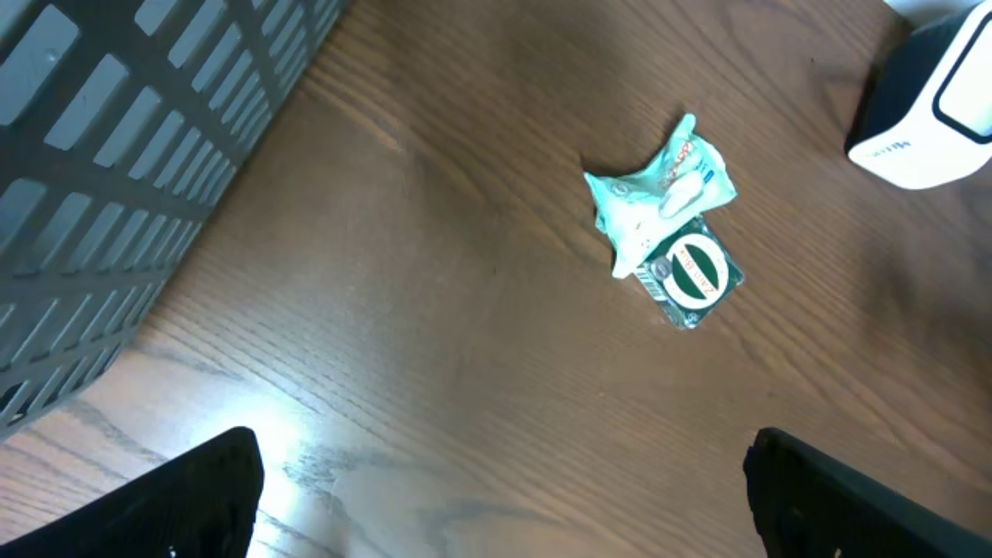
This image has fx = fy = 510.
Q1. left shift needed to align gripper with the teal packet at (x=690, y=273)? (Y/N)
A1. N

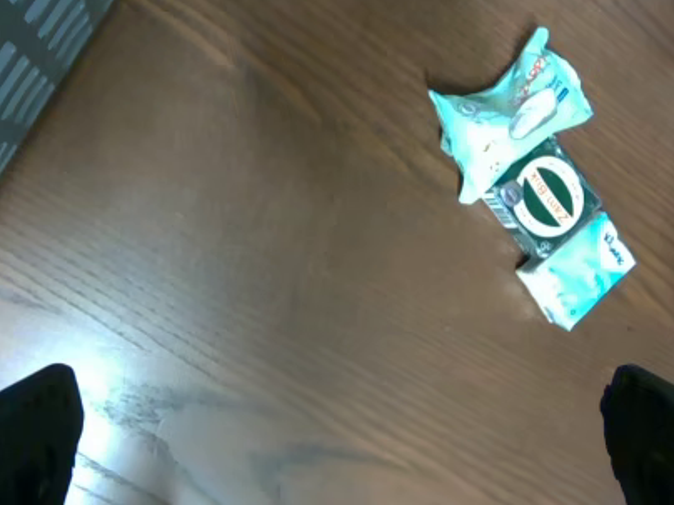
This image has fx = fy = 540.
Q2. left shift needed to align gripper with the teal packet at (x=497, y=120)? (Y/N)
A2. N

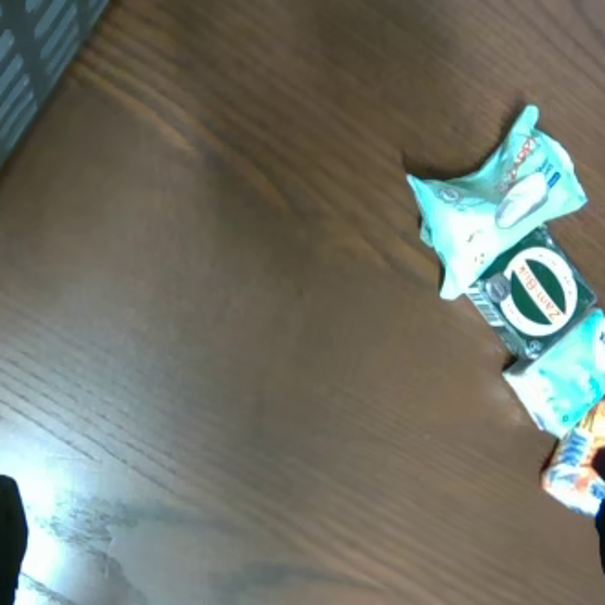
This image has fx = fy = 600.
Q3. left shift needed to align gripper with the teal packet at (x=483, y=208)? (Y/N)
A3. N

